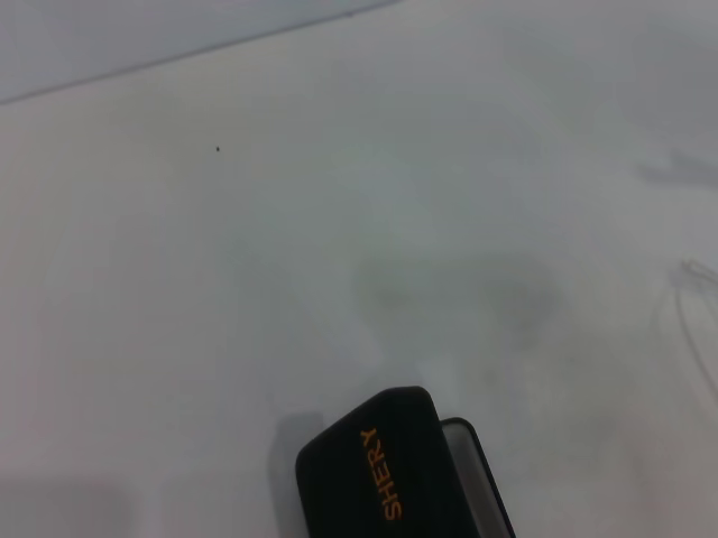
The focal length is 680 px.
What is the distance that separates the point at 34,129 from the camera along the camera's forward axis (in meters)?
0.355

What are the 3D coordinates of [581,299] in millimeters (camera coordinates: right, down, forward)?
(120, 15, 359)

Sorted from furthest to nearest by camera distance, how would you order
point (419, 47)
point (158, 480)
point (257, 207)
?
point (419, 47), point (257, 207), point (158, 480)

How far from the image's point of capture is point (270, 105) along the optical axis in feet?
1.286

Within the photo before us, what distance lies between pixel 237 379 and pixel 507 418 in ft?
0.408

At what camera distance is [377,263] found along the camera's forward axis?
0.348m

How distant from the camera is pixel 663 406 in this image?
1.096 ft

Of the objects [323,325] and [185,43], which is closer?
[323,325]

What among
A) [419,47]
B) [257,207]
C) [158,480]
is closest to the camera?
[158,480]

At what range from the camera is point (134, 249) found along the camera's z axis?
1.076 ft

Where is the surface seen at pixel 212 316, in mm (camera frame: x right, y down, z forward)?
(-64, 21, 316)

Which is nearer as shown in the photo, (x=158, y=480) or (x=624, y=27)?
(x=158, y=480)

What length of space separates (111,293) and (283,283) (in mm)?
79

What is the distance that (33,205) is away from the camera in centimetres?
33.1

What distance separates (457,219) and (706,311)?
0.465ft

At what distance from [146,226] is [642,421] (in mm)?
256

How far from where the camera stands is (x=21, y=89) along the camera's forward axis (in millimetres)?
369

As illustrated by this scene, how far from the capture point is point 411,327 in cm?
33.2

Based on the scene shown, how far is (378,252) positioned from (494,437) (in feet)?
0.352

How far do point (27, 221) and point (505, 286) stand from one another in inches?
9.31

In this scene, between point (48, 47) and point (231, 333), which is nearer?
point (231, 333)

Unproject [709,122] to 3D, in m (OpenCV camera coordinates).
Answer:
(0.235, -0.098, 0.454)

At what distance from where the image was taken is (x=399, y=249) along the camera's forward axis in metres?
0.355
